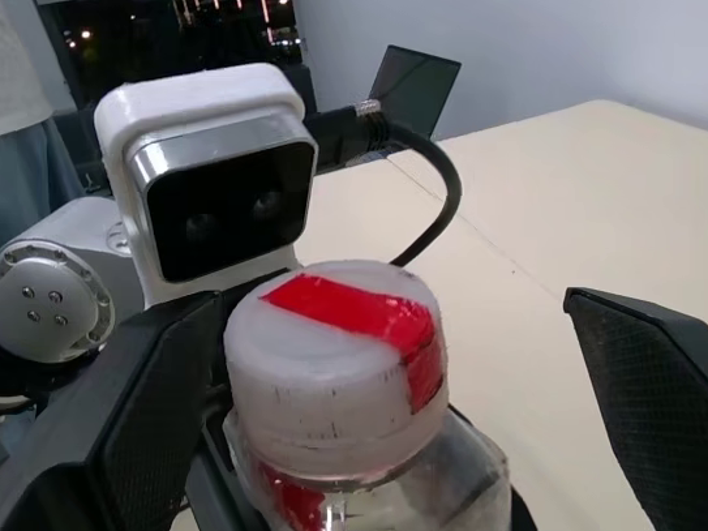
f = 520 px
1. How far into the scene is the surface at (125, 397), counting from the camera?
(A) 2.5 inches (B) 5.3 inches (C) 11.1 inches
A
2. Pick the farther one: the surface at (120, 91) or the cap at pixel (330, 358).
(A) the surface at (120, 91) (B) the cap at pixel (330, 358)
A
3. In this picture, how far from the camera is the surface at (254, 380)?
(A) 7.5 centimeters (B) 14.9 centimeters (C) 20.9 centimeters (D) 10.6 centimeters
A
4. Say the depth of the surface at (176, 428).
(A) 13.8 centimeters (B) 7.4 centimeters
B
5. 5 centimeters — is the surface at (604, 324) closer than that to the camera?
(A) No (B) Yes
A
